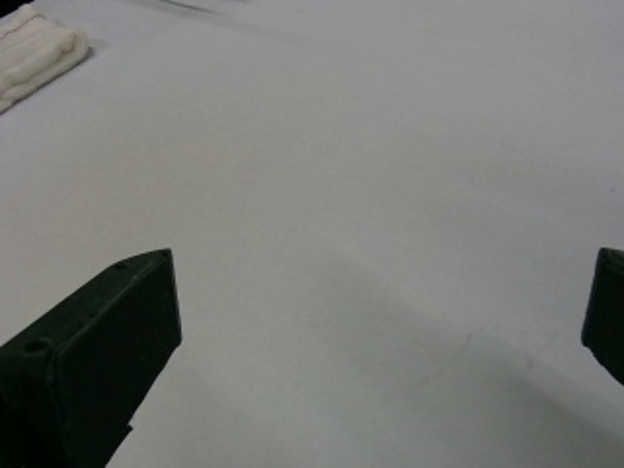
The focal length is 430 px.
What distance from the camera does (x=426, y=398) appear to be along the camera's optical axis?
0.408 feet

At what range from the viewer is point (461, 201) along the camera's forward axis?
0.539ft

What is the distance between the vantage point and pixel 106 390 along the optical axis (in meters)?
0.068

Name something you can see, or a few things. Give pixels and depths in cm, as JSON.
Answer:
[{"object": "cloth", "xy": [16, 53], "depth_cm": 36.7}]

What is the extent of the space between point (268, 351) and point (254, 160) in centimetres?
10.5

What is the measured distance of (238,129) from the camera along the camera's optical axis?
238mm

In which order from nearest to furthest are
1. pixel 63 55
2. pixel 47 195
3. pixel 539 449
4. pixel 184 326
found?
pixel 539 449 → pixel 184 326 → pixel 47 195 → pixel 63 55

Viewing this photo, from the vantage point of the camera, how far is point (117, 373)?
0.234ft

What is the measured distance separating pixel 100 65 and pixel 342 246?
29.1 centimetres

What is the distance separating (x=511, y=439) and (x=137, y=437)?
0.117 metres

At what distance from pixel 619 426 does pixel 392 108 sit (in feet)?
0.528

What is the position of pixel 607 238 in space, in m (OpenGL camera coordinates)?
(0.101, -0.002, -0.137)

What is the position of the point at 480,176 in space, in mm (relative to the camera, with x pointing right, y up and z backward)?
(69, 24, -169)

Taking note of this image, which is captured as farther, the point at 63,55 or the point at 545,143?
the point at 63,55

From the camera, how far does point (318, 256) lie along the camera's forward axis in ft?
0.552

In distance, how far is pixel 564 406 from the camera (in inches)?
4.40

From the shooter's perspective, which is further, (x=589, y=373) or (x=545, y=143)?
(x=545, y=143)

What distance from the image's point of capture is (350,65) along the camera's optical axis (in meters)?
0.247
